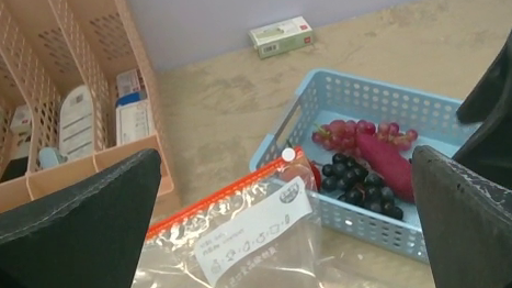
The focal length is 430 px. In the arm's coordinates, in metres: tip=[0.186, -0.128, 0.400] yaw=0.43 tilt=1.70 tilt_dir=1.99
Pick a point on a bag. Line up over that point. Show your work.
Bag: at (226, 256)
Spot straight below the gripper: below the image
Offset right in the image ≈ -0.095 m
Offset up in the image ≈ 0.123 m
Image right, in the arm's axes = (cos(yaw), sin(yaw)) = (cos(0.43), sin(0.43)) = (0.909, 0.417)
Image up, in the arm's axes = (-sin(yaw), cos(yaw)) = (-0.417, 0.909)
Move = offset right · image right + offset up · image up = -0.095 · (0.909, 0.417) + 0.123 · (-0.417, 0.909) = (-0.138, 0.072) m
Target = tip + move = (0.186, -0.128) + (-0.138, 0.072) = (0.048, -0.056) m
Length of the move = √((-0.138)² + 0.072²) = 0.156 m
Already lined up (within 0.02 m)? 0.156 ≥ 0.02, so no
